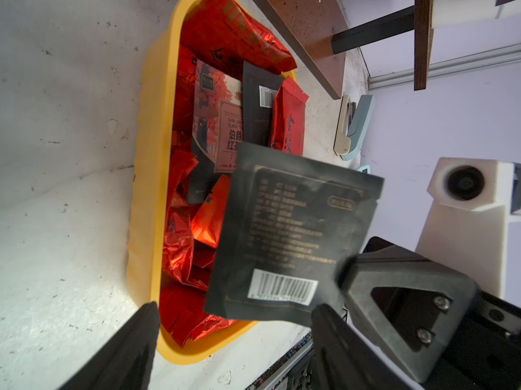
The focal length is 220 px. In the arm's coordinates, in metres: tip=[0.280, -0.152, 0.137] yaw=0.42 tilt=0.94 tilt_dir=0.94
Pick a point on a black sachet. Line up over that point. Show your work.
Black sachet: at (293, 236)
Where the gripper would land: (138, 263)
Offset right in the picture ≈ 0.032 m
Offset up in the picture ≈ 0.028 m
Picture right, in the arm's axes = (cos(yaw), sin(yaw)) = (cos(0.42), sin(0.42)) = (0.913, 0.408)
Picture up, in the arm's axes = (-sin(yaw), cos(yaw)) = (-0.408, 0.913)
Move = offset right · picture right + offset up · picture up = 0.032 · (0.913, 0.408) + 0.028 · (-0.408, 0.913) = (0.018, 0.039) m
New position = tip + move = (0.280, -0.152) + (0.018, 0.039) = (0.298, -0.113) m
Length of the move = √(0.018² + 0.039²) = 0.043 m
Lined up to begin with (within 0.02 m)? 0.043 ≥ 0.02, so no
